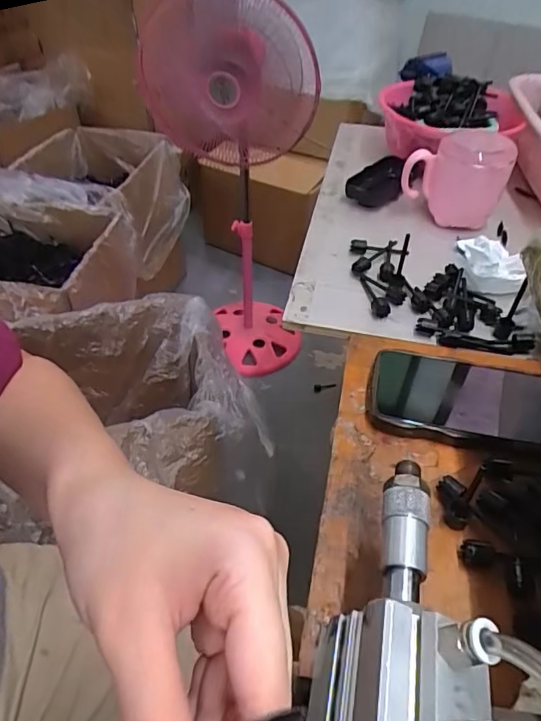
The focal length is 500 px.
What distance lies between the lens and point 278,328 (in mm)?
1469

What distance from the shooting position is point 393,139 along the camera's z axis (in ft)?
2.208

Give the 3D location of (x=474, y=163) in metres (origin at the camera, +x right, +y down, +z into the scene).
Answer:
(0.212, -0.205, 0.520)

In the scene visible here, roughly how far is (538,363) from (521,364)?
16mm

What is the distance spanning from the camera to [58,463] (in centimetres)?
20.6

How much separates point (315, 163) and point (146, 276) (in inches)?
27.25

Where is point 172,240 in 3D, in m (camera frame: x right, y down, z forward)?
(-0.277, -0.340, 1.419)

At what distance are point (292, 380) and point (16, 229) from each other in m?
0.776

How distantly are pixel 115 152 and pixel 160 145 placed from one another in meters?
0.164

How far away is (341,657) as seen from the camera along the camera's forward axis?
0.215 metres

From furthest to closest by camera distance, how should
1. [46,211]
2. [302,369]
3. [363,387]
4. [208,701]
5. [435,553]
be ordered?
[302,369] → [46,211] → [363,387] → [435,553] → [208,701]

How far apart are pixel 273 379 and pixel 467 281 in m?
0.936

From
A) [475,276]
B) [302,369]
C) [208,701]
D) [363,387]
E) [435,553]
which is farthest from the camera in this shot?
[302,369]

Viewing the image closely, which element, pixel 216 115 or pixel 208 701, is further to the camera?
pixel 216 115

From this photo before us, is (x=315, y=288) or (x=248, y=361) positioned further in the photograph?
(x=248, y=361)

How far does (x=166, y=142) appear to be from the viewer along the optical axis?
143.7 cm

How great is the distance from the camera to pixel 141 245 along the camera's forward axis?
131.4cm

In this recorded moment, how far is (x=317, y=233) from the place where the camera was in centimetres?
57.3

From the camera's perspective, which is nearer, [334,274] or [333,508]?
[333,508]

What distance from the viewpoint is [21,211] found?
1131mm

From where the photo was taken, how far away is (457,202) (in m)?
0.575

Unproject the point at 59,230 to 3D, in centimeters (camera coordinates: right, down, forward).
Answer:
(-47.5, -29.4, 113.1)

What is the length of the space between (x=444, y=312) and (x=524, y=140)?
14.52 inches
